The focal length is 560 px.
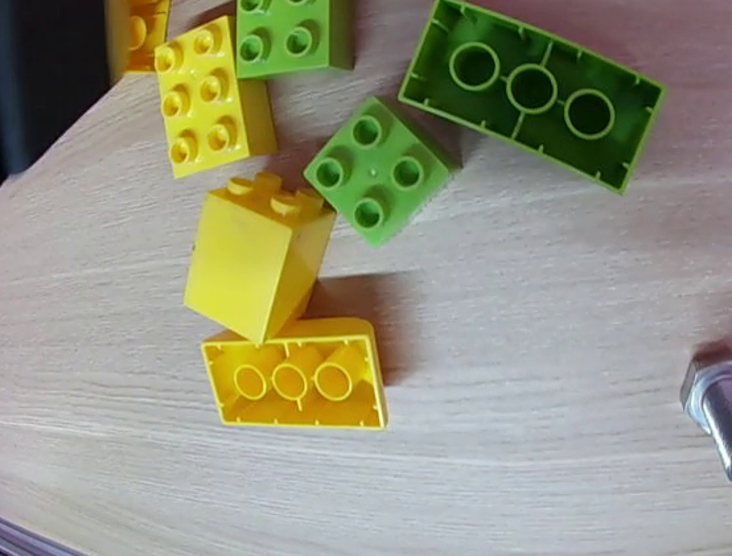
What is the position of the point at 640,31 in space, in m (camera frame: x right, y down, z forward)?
(0.076, -0.074, 0.133)

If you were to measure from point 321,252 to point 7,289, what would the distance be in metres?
0.204

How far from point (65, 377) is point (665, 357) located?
0.898 feet

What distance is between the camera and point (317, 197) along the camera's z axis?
17.4 centimetres

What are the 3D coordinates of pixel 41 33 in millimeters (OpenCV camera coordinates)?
(-74, -56, 97)

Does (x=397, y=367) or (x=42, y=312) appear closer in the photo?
(x=397, y=367)

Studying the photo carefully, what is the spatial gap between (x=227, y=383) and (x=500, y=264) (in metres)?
0.100

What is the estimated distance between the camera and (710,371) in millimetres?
140

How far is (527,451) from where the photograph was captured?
0.177 metres

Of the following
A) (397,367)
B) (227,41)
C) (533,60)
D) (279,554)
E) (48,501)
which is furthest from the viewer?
(48,501)

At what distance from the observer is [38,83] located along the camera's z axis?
0.102 meters

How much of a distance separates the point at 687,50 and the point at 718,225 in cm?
5.3

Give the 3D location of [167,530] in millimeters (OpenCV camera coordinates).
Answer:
(-109, 131, 260)

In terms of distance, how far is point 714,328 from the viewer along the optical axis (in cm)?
14.5

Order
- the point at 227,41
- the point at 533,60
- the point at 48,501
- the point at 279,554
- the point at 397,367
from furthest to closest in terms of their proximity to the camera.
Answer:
the point at 48,501, the point at 279,554, the point at 397,367, the point at 227,41, the point at 533,60

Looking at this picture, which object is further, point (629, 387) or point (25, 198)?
point (25, 198)

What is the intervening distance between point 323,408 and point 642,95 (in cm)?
13.4

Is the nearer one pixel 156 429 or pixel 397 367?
pixel 397 367

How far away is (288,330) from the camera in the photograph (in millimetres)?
178

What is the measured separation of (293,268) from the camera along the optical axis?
0.539ft

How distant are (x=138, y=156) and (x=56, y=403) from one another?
0.155 m

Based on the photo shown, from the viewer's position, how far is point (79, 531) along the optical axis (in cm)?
30.1

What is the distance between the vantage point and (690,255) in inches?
5.66
